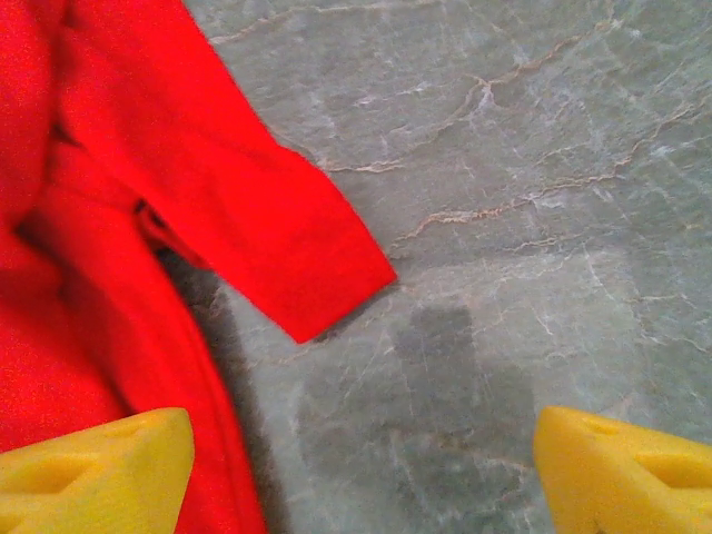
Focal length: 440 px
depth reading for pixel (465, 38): 7 inches
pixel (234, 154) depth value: 6 inches
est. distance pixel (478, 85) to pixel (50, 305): 7 inches
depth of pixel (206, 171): 6 inches
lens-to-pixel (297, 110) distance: 7 inches
